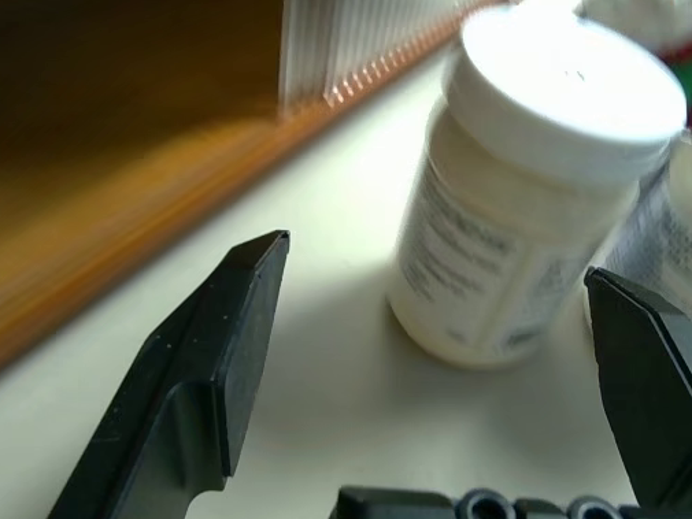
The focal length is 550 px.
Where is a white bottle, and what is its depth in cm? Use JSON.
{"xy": [551, 125], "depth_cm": 11.8}
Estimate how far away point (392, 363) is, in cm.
17.4
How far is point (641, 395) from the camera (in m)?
0.086
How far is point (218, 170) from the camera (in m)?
0.203
